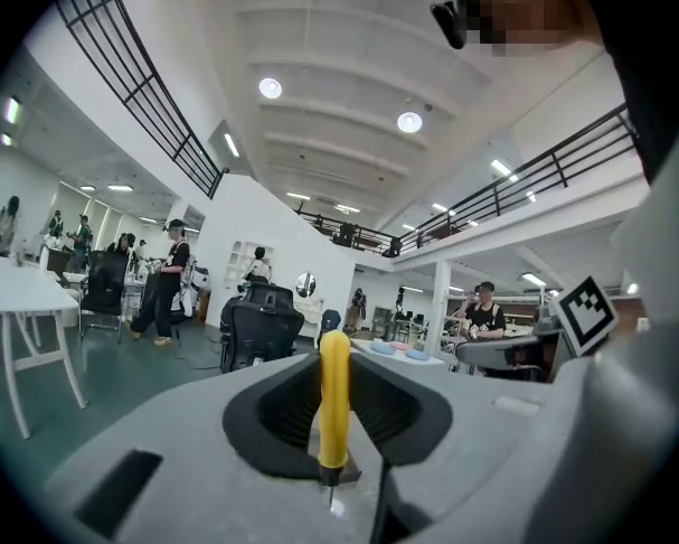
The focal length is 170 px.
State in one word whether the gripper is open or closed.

Closed

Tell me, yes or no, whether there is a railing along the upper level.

Yes, there's a black railing.

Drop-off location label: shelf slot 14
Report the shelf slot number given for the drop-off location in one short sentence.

The drop-off location is shelf slot 14.

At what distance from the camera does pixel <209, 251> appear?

327 cm or so.

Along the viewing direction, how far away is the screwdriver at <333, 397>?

9 cm from the camera.

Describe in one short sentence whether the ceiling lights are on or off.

The ceiling lights are on.

